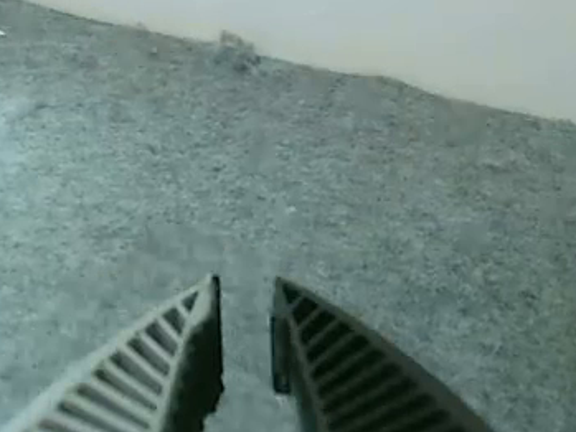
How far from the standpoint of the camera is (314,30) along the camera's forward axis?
0.502 m

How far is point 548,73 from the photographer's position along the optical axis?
1.502 ft

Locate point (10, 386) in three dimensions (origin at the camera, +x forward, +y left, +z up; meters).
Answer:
(0.283, 0.103, -0.063)

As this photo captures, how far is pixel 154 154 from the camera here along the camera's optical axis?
1.285 feet

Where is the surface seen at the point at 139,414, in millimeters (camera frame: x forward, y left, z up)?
(95, 19, -25)

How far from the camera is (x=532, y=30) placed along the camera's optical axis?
44.3 cm

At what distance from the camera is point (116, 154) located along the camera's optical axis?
38.9 centimetres

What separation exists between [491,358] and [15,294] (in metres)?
0.203

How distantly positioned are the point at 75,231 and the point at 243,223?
3.08 inches

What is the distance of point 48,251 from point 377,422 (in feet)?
0.881

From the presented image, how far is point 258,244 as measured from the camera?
13.88 inches

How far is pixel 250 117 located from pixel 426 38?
13.6cm

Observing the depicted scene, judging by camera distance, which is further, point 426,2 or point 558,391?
point 426,2

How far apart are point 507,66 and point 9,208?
30.6 centimetres

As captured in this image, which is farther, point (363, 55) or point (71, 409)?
point (363, 55)

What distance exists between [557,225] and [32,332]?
259 mm

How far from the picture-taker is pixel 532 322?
0.339 meters

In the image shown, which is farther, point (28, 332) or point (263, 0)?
point (263, 0)

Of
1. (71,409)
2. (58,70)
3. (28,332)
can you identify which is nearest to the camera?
(71,409)

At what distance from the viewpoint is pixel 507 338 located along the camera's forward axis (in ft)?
1.086

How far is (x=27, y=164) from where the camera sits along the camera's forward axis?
1.235ft

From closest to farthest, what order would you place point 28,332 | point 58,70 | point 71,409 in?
point 71,409
point 28,332
point 58,70

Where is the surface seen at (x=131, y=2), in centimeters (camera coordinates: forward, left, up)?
(54.4, 11.5, 15.7)
